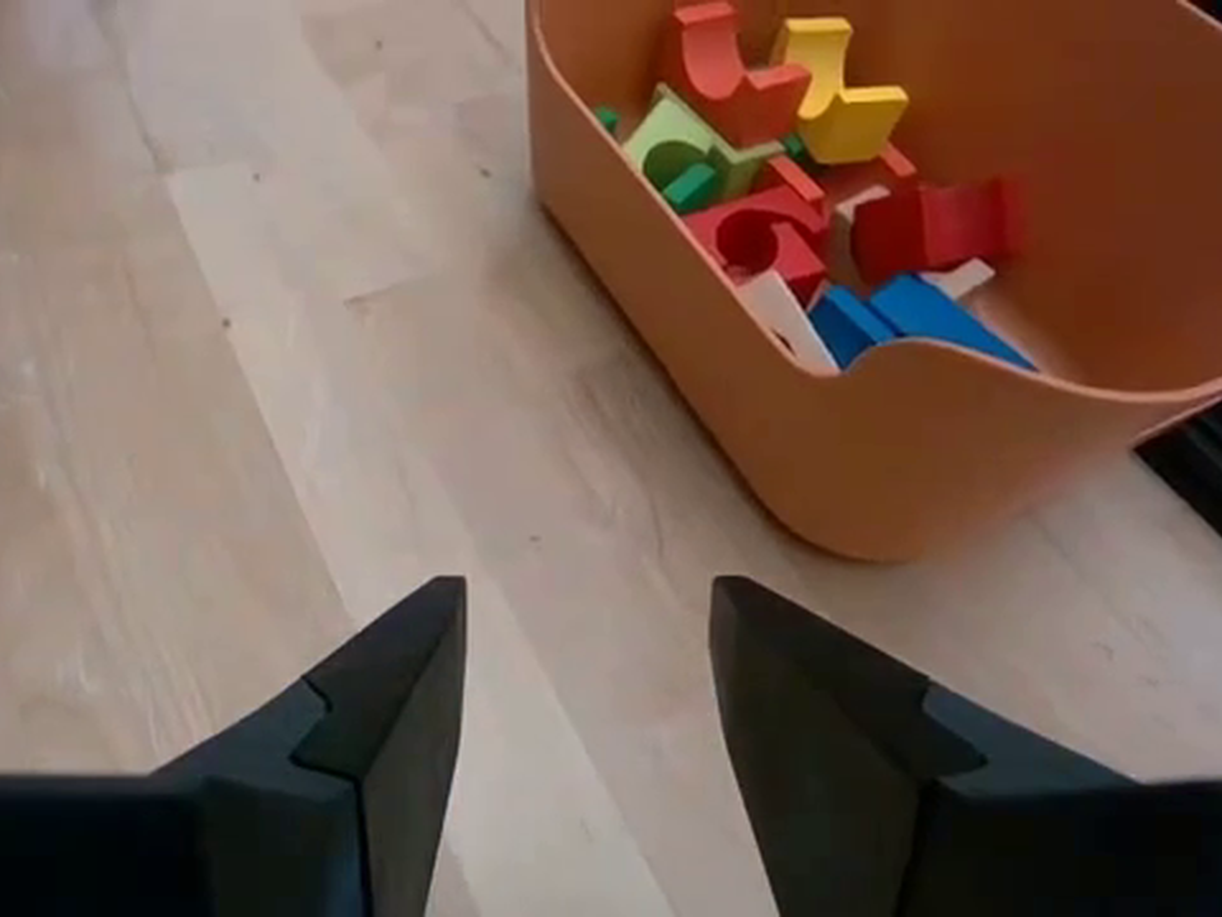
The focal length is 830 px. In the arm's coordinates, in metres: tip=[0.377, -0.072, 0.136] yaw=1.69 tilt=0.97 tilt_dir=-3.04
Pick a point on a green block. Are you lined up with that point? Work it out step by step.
Green block: at (693, 189)
Spot straight below the gripper: (531, 829)
Error right in the image ≈ 0.065 m
Error up in the image ≈ 0.235 m
Image right, in the arm's axes = (cos(yaw), sin(yaw)) = (cos(1.69), sin(1.69)) = (-0.119, 0.993)
Image up, in the arm's axes = (-sin(yaw), cos(yaw)) = (-0.993, -0.119)
Move = error right × image right + error up × image up = 0.065 × (-0.119, 0.993) + 0.235 × (-0.993, -0.119) = (-0.241, 0.037) m
New position = tip + move = (0.377, -0.072) + (-0.241, 0.037) = (0.136, -0.035) m
Distance to move = √((-0.241)² + 0.037²) = 0.244 m
Lined up (within 0.02 m)? 0.244 ≥ 0.02, so no
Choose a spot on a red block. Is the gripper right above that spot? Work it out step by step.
Red block: at (930, 227)
Spot straight below the gripper: (531, 829)
Error right in the image ≈ 0.149 m
Error up in the image ≈ 0.204 m
Image right, in the arm's axes = (cos(yaw), sin(yaw)) = (cos(1.69), sin(1.69)) = (-0.119, 0.993)
Image up, in the arm's axes = (-sin(yaw), cos(yaw)) = (-0.993, -0.119)
Move = error right × image right + error up × image up = 0.149 × (-0.119, 0.993) + 0.204 × (-0.993, -0.119) = (-0.220, 0.124) m
New position = tip + move = (0.377, -0.072) + (-0.220, 0.124) = (0.157, 0.052) m
Distance to move = √((-0.220)² + 0.124²) = 0.253 m
Lined up (within 0.02 m)? 0.253 ≥ 0.02, so no
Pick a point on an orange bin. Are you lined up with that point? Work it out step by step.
Orange bin: at (1106, 100)
Spot straight below the gripper: (531, 829)
Error right in the image ≈ 0.204 m
Error up in the image ≈ 0.228 m
Image right, in the arm's axes = (cos(yaw), sin(yaw)) = (cos(1.69), sin(1.69)) = (-0.119, 0.993)
Image up, in the arm's axes = (-sin(yaw), cos(yaw)) = (-0.993, -0.119)
Move = error right × image right + error up × image up = 0.204 × (-0.119, 0.993) + 0.228 × (-0.993, -0.119) = (-0.251, 0.175) m
New position = tip + move = (0.377, -0.072) + (-0.251, 0.175) = (0.126, 0.103) m
Distance to move = √((-0.251)² + 0.175²) = 0.306 m
Lined up (within 0.02 m)? 0.306 ≥ 0.02, so no
